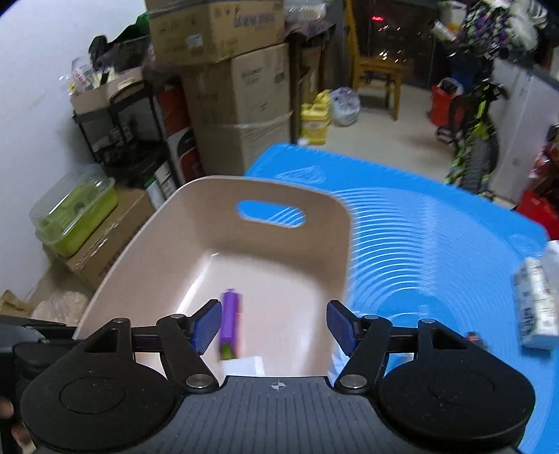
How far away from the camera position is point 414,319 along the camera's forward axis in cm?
28.6

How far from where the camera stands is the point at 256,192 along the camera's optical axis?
29.1 centimetres

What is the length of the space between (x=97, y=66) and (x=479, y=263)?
4.196ft

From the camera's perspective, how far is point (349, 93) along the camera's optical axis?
1.467 metres

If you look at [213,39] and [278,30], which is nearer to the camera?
[213,39]

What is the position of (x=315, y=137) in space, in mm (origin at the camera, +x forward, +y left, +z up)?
(1376, -215, 623)

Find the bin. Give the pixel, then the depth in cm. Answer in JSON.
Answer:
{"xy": [196, 244], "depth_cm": 33.8}

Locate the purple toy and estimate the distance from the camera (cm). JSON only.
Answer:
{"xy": [230, 324], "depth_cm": 25.8}

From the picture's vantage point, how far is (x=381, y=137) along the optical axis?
147.4 cm

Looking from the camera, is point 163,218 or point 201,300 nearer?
point 163,218

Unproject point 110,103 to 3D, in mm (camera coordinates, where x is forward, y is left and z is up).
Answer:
(603, 525, 453)

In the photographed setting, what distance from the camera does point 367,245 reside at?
0.365 m

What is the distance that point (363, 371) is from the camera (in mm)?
62

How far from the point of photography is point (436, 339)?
7.6cm

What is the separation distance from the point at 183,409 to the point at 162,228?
25.6cm

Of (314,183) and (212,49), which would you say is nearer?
(314,183)

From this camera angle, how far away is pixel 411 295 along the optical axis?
307 mm

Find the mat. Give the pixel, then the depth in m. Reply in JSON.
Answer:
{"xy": [419, 227], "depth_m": 0.380}

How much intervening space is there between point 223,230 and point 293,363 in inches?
7.50

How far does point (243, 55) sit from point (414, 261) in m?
0.789
